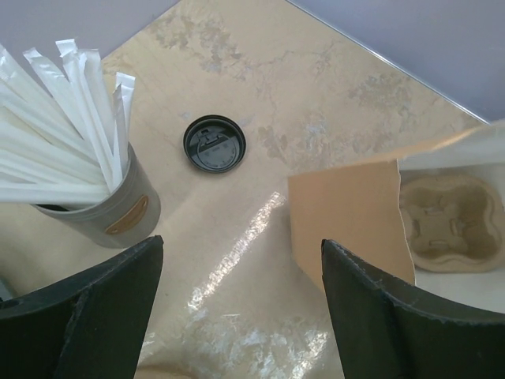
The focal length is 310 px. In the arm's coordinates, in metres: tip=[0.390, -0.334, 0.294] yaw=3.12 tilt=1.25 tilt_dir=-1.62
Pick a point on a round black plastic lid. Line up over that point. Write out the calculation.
Round black plastic lid: at (215, 140)
Spot straight below the gripper: (233, 293)
Offset right in the picture ≈ -0.034 m
Offset up in the picture ≈ 0.222 m
Picture right, in the arm's axes = (cos(yaw), sin(yaw)) = (cos(3.12), sin(3.12)) = (-1.000, 0.022)
Picture up, in the arm's axes = (-sin(yaw), cos(yaw)) = (-0.022, -1.000)
Move = offset right * picture right + offset up * picture up = -0.034 * (-1.000, 0.022) + 0.222 * (-0.022, -1.000) = (0.029, -0.223) m
New position = tip + move = (0.390, -0.334) + (0.029, -0.223) = (0.419, -0.557) m
Distance to move = sqrt(0.029^2 + (-0.223)^2) = 0.225 m
Lined up before the move (within 0.02 m)? 0.225 >= 0.02, so no
